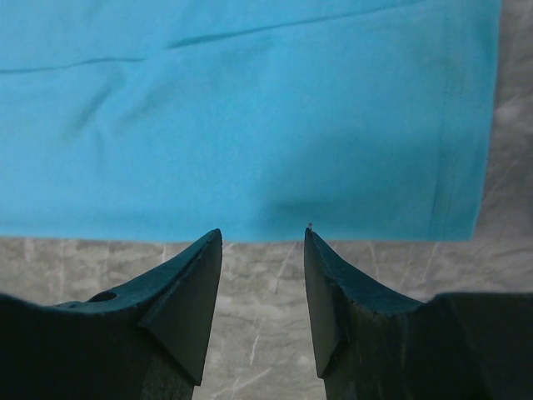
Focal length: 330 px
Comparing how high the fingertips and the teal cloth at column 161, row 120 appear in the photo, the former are lower.
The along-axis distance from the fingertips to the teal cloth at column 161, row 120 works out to 6 centimetres.
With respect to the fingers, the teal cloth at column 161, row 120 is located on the left.
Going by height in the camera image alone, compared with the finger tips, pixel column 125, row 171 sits higher.
